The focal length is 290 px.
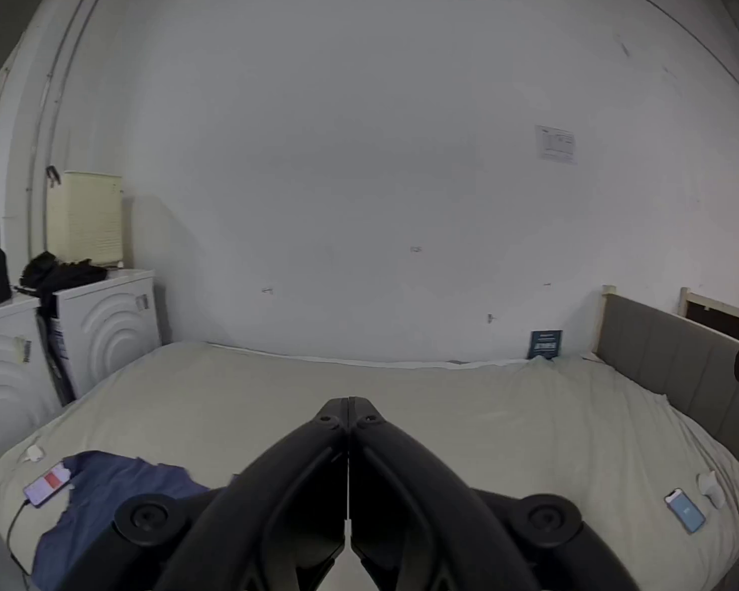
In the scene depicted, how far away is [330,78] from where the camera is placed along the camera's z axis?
995mm

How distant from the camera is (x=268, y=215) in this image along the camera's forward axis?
3.744 ft

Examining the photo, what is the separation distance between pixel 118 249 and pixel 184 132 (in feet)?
2.281

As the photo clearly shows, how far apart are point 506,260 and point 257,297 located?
3.604ft

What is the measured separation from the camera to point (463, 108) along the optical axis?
99.9 cm

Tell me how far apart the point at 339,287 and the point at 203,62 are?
1.407 meters

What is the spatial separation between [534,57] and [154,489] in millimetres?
2047

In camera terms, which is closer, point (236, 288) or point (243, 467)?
point (243, 467)

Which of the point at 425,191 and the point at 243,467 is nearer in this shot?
the point at 243,467

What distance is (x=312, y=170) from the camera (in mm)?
1091

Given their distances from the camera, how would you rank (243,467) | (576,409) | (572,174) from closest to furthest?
1. (243,467)
2. (576,409)
3. (572,174)

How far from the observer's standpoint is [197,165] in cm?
110.6

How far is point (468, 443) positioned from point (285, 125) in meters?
1.336

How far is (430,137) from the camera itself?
1037 mm

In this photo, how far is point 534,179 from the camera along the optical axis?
1045 mm

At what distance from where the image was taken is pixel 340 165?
108.1cm

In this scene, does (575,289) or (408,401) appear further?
(575,289)

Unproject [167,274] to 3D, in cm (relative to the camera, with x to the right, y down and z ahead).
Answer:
(-104.3, -9.5, 122.9)

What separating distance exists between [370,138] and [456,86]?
0.464 metres

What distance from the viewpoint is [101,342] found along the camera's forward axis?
0.787 metres

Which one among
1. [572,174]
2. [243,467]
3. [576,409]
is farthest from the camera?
[572,174]

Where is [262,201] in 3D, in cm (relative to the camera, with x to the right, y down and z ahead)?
(-46.0, -40.7, 112.9)

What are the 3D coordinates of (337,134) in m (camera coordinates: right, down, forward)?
(-0.125, -0.665, 1.054)
